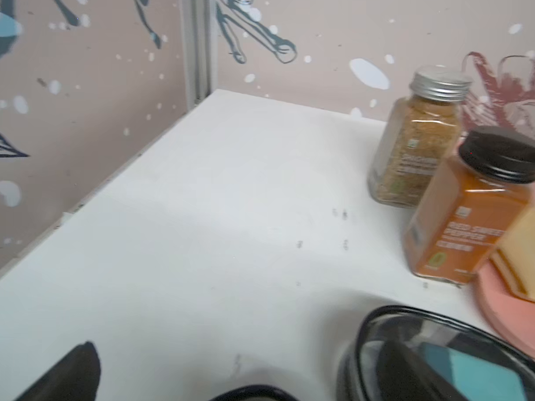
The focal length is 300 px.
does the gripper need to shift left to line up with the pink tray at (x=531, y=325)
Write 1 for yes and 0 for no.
0

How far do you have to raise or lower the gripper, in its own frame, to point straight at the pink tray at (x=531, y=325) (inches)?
3.2 down

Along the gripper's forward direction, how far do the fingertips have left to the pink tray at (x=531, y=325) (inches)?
3.1

